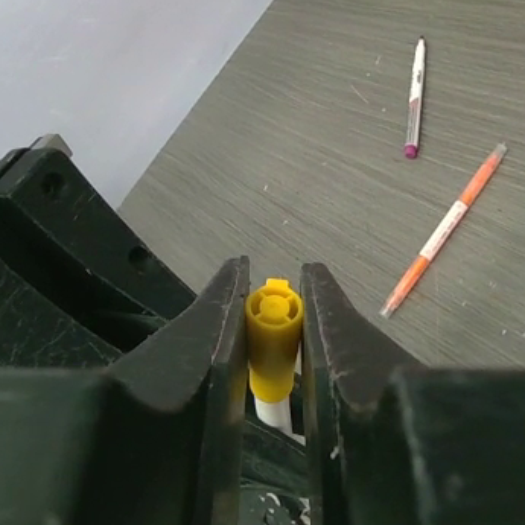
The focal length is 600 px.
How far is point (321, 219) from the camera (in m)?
0.52
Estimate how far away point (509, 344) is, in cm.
37.2
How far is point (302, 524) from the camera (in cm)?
39.8
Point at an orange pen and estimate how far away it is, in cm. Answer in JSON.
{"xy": [490, 165], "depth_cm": 43.8}
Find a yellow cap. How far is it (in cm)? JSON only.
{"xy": [273, 308], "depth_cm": 12.4}
